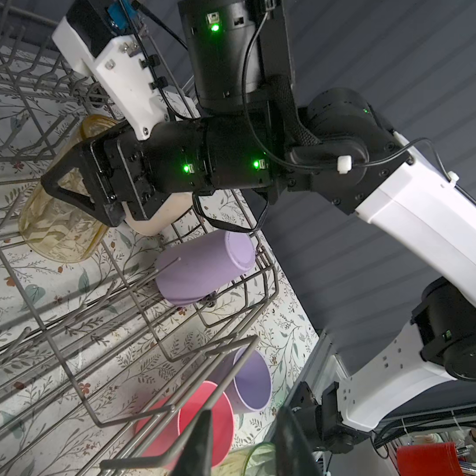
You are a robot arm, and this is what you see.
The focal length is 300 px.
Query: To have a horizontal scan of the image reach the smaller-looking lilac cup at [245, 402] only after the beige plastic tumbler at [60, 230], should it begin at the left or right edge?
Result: left
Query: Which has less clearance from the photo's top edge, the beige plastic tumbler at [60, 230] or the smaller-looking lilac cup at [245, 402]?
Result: the beige plastic tumbler
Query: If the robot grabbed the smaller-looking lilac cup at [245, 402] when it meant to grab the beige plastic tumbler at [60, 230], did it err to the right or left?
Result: right
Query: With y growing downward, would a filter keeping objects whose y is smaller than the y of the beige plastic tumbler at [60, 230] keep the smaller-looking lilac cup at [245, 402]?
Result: no
